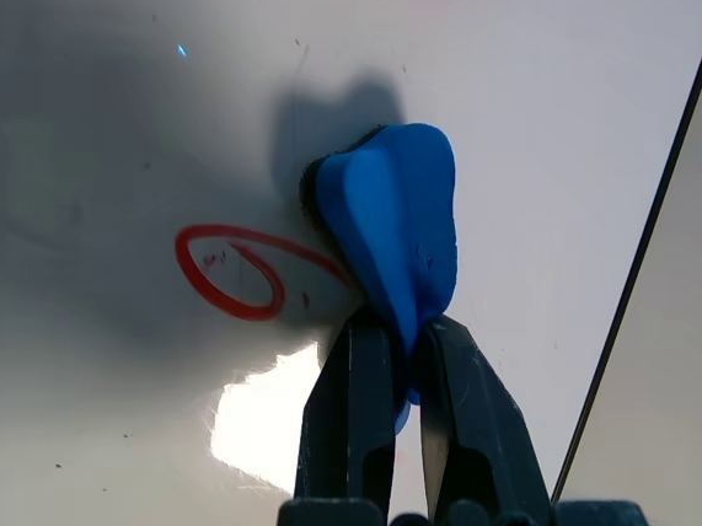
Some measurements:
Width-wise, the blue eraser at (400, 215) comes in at 3 centimetres.
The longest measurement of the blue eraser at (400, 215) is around 4 centimetres.
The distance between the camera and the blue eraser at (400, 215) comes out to 11 centimetres.
